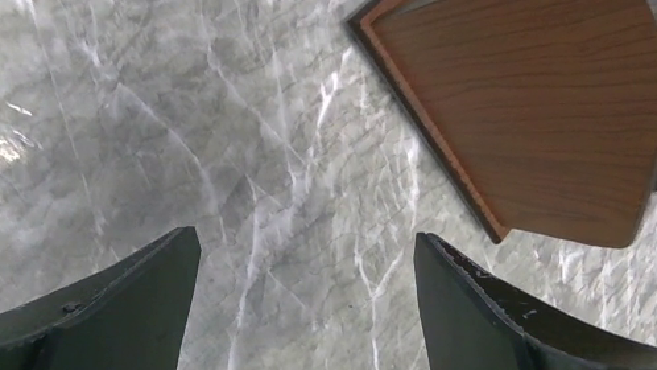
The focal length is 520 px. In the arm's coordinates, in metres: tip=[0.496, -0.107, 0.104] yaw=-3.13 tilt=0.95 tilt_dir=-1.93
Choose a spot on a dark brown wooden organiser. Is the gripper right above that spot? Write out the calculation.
Dark brown wooden organiser: at (528, 38)
Where the gripper would land: (223, 216)
Gap right in the image ≈ 0.080 m
Gap up in the image ≈ 0.067 m
Image right, in the arm's axes = (cos(yaw), sin(yaw)) = (cos(-3.13), sin(-3.13)) = (-1.000, -0.012)
Image up, in the arm's axes = (-sin(yaw), cos(yaw)) = (0.012, -1.000)
Move = gap right × image right + gap up × image up = 0.080 × (-1.000, -0.012) + 0.067 × (0.012, -1.000) = (-0.079, -0.068) m
Target = tip + move = (0.496, -0.107) + (-0.079, -0.068) = (0.417, -0.175) m
Length of the move = √((-0.079)² + (-0.068)²) = 0.104 m
Lined up (within 0.02 m)? 0.104 ≥ 0.02, so no
